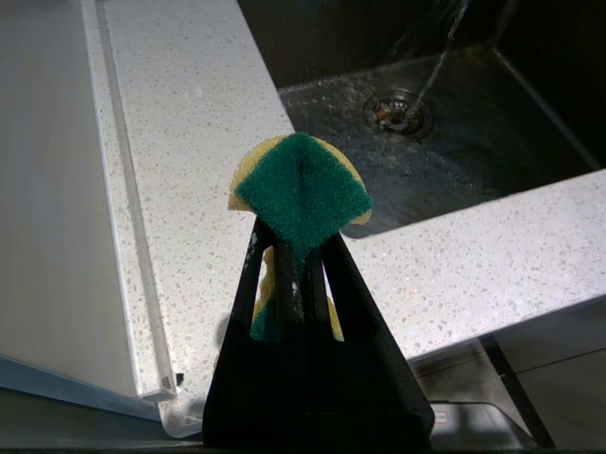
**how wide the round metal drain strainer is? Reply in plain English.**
I'd put it at 110 mm.

